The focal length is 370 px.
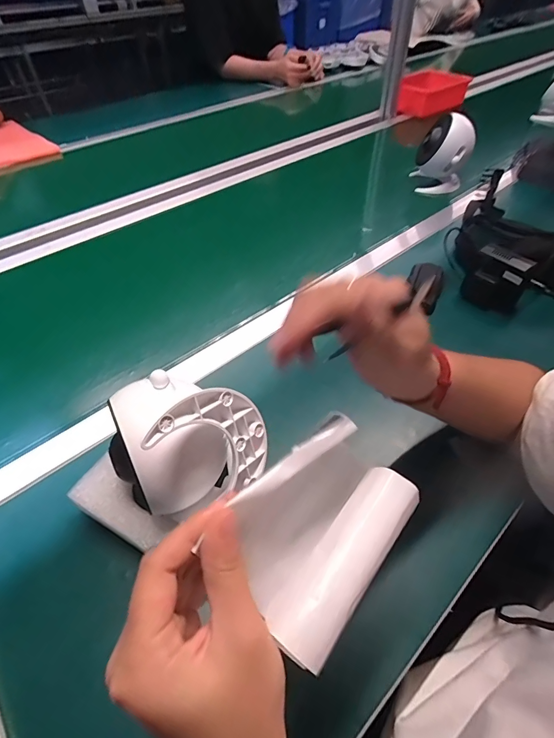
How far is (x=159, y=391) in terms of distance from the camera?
12.49 inches

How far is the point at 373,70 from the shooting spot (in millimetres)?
1673

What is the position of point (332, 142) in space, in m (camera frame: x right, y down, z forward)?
(0.156, -0.636, 1.050)

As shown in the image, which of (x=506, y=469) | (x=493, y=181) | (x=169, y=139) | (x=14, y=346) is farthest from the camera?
(x=169, y=139)

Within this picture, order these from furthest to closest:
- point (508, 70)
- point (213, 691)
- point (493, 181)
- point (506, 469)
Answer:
point (508, 70) → point (493, 181) → point (506, 469) → point (213, 691)

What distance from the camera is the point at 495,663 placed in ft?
1.035

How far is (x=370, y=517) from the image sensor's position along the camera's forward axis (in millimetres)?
213

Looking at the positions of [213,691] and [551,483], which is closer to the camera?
[213,691]

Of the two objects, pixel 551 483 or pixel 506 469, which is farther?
pixel 506 469

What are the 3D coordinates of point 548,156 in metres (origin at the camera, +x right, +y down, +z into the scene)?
(0.607, -0.476, 0.838)

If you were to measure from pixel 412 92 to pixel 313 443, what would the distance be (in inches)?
53.76

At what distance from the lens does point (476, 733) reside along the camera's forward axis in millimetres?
239

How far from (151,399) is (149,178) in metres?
2.124

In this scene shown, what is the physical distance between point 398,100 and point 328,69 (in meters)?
0.652

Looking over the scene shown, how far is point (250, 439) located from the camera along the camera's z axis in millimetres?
317

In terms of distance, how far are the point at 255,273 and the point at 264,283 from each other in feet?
0.195

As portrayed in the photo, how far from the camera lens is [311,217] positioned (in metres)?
1.157

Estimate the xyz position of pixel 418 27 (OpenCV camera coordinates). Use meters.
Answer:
(0.788, -1.902, 2.087)

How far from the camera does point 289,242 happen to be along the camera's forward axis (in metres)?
1.181

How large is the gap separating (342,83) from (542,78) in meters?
1.040

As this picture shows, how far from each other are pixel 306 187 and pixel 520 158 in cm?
52.5

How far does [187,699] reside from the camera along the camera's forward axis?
149 mm

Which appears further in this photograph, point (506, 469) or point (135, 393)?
point (506, 469)
